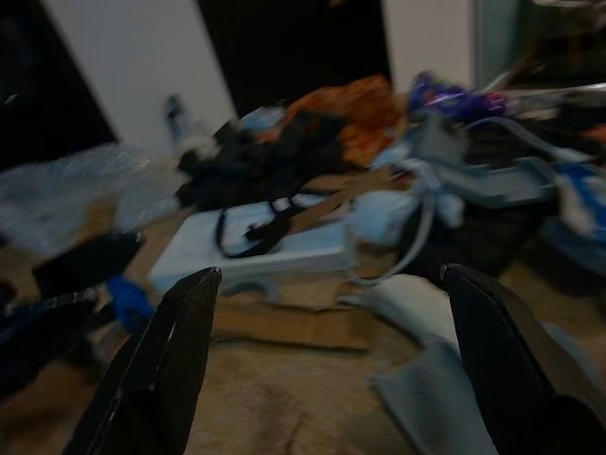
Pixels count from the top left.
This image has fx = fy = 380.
Question: How far is the surface at (294,165) from where the picture was taken?
A) 83.5 cm B) 18.0 cm C) 179.9 cm D) 38.8 cm
Answer: D

Question: Camera distance of the white box at (201,248)?
A) 33.3 cm B) 16.1 cm
Answer: A

Question: Is the surface at (504,366) or the surface at (454,216) the nearer one?
A) the surface at (454,216) B) the surface at (504,366)
Answer: B

Question: Estimate the camera's range to the surface at (310,394).
A) 36.5 cm B) 63.9 cm C) 111.9 cm D) 20.9 cm
Answer: D

Question: Range to the surface at (188,155)?
A) 41.8 cm B) 16.5 cm C) 10.4 cm D) 26.3 cm
Answer: A

Question: What depth does the camera see the surface at (43,312) at?
A) 21.8 cm B) 40.5 cm
Answer: A

Question: quick q: the surface at (108,442) under 4 cm from the cam?
A) No B) Yes
Answer: A

Question: Between the surface at (454,216) and the white box at (201,248), how far is it?
A) 31.3 cm B) 20.8 cm
Answer: B

